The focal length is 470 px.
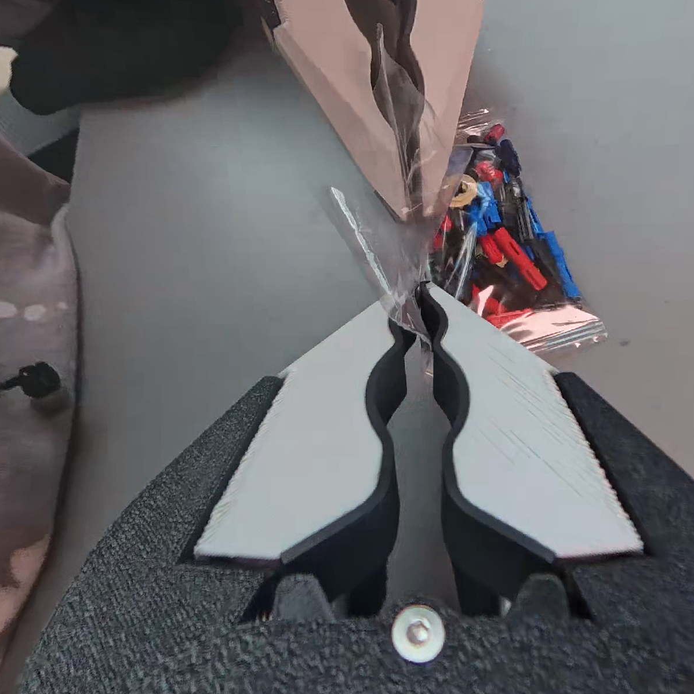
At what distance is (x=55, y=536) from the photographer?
0.212 meters

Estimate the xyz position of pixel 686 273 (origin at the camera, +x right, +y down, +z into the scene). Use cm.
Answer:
(10.8, -2.3, 13.1)

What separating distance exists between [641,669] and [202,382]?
0.594 feet

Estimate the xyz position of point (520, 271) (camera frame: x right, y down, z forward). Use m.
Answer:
(0.059, -0.026, 0.148)

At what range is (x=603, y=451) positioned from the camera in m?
0.073

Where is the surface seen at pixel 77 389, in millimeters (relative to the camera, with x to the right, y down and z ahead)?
(-115, 18, 231)

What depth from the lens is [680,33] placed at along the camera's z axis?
0.499 ft

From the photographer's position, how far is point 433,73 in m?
0.133

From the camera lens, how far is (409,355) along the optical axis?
16.6cm

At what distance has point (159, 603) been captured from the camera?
64mm

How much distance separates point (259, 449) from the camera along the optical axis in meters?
0.083

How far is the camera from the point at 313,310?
0.189m

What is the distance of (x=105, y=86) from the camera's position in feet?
0.904
